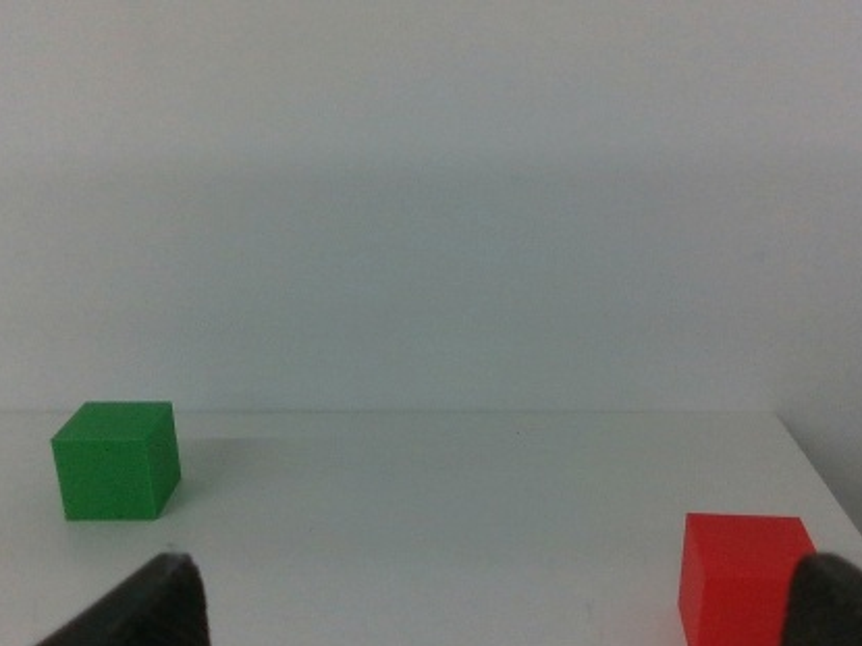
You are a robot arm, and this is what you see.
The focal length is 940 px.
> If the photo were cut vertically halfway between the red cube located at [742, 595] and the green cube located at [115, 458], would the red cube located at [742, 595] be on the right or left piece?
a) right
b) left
a
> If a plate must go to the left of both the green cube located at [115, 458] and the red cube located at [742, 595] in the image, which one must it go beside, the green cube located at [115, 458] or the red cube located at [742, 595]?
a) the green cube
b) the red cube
a
